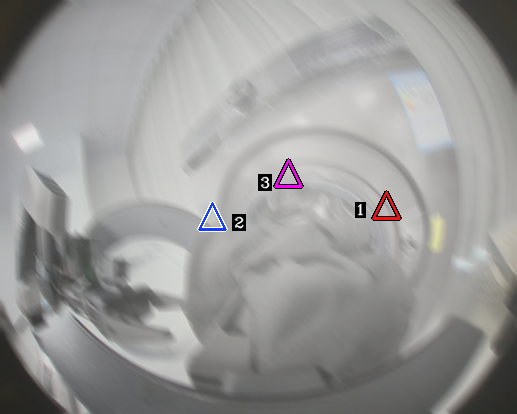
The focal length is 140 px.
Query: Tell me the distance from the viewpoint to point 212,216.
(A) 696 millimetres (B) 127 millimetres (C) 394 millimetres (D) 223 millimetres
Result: C
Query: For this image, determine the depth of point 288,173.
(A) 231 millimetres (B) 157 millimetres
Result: A
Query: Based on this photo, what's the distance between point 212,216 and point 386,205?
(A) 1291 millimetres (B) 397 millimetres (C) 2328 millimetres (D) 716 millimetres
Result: B
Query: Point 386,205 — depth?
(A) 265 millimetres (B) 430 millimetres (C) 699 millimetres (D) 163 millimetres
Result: D
